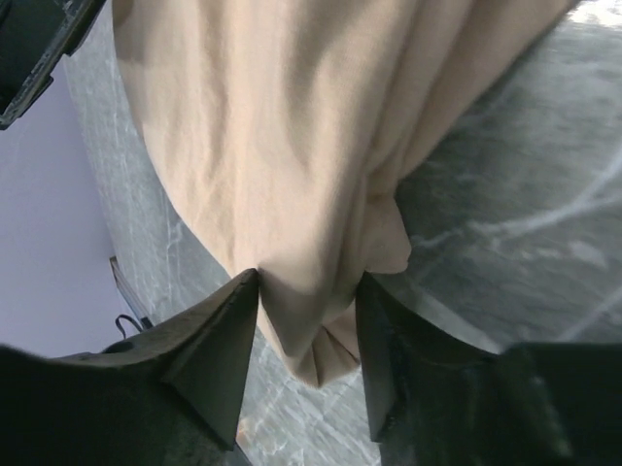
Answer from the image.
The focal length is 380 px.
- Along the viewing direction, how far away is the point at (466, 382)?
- Around 1.7 inches
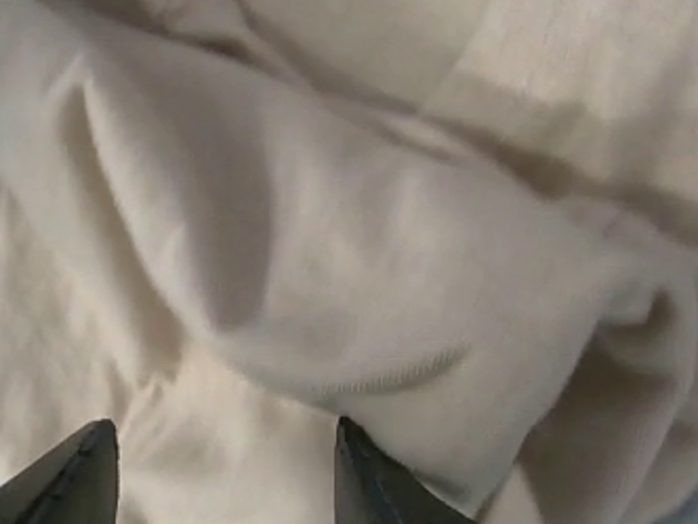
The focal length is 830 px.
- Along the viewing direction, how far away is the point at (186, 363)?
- Around 7.9 inches
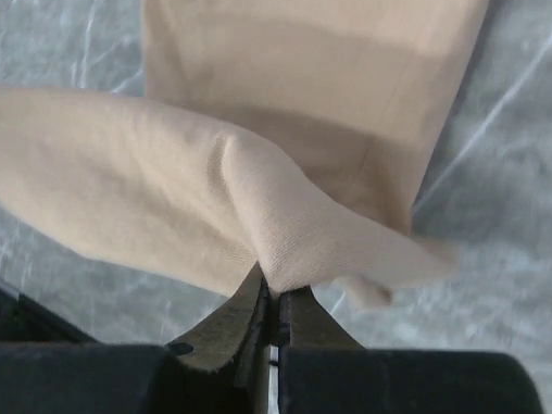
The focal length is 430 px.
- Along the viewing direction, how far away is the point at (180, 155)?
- Around 7.3 inches
